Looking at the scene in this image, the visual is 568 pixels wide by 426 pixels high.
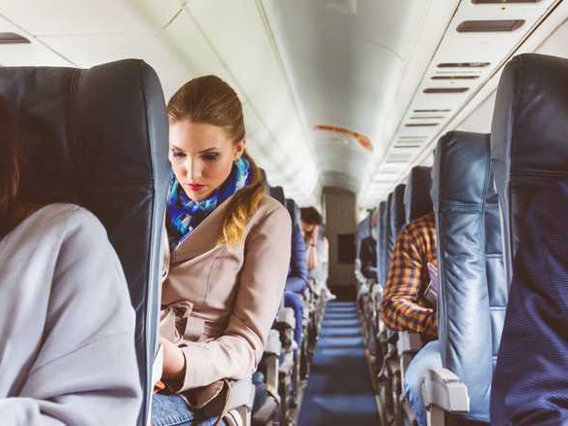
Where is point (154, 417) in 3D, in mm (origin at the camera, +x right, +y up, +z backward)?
(-402, -637, -1548)

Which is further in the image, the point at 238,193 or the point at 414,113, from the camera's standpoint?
the point at 414,113

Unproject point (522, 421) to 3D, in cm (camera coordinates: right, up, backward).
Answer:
(55, -48, -109)

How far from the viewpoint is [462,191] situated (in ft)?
7.35

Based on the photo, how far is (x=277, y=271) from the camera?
1.95 meters

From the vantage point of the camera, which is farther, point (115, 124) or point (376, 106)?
point (376, 106)

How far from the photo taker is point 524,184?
137 cm

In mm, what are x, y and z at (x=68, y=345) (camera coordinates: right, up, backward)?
(-424, -262, -994)

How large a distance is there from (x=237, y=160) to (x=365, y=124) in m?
6.88

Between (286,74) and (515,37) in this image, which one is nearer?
(515,37)

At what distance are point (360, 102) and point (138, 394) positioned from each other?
7.07 m

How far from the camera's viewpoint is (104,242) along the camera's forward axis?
1.14 metres

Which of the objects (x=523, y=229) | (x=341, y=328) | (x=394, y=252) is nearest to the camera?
(x=523, y=229)

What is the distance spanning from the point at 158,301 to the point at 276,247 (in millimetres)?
653

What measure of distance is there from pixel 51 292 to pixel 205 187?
3.51 ft

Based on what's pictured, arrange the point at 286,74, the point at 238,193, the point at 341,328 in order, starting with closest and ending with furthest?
the point at 238,193
the point at 286,74
the point at 341,328

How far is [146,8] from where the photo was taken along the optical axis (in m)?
3.28

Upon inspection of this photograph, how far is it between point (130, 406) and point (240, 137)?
4.66ft

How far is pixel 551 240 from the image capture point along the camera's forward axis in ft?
4.00

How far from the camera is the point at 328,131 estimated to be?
10.1m

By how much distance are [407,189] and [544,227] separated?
2148 millimetres

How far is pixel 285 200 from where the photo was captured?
470 cm

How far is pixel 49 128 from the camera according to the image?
4.56 feet
